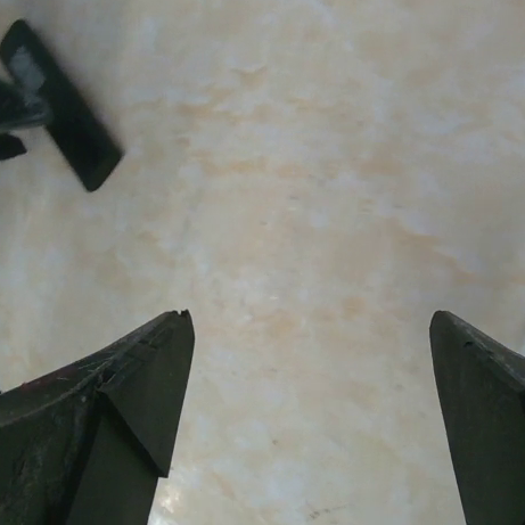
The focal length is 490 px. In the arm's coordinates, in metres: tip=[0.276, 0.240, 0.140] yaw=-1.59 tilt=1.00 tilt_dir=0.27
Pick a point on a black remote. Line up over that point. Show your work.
Black remote: pixel (59, 103)
Where the gripper would land: (408, 308)
Error right in the picture ≈ -0.251 m
Error up in the picture ≈ 0.145 m
Picture right, in the arm's axes = (cos(yaw), sin(yaw)) = (cos(-1.59), sin(-1.59)) = (-0.019, -1.000)
Picture up, in the arm's axes = (-sin(yaw), cos(yaw)) = (1.000, -0.019)
Move = error right × picture right + error up × picture up = -0.251 × (-0.019, -1.000) + 0.145 × (1.000, -0.019) = (0.150, 0.248) m
Target = tip + move = (0.276, 0.240) + (0.150, 0.248) = (0.426, 0.488) m
Length of the move = √(0.150² + 0.248²) = 0.290 m
Already lined up (within 0.02 m)? 0.290 ≥ 0.02, so no
